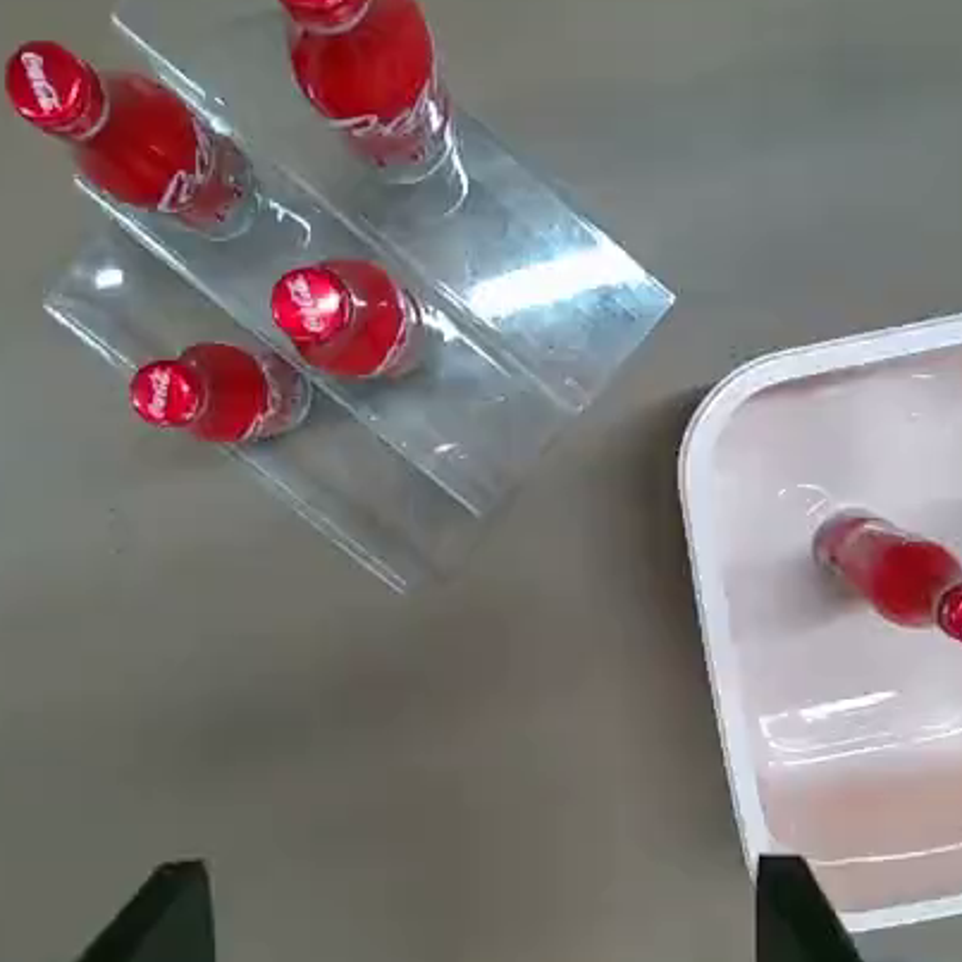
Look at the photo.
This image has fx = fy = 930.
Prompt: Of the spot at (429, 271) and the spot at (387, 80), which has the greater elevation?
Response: the spot at (387, 80)

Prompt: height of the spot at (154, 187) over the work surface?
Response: 20 centimeters

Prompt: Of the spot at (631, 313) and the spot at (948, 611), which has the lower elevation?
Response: the spot at (631, 313)

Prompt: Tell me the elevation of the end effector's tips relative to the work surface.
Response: 47 centimeters

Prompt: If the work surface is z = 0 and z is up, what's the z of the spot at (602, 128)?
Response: 0 centimeters

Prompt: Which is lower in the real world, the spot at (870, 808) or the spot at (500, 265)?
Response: the spot at (870, 808)

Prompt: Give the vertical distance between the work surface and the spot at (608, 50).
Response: 0 centimeters

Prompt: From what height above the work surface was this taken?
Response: 61 centimeters

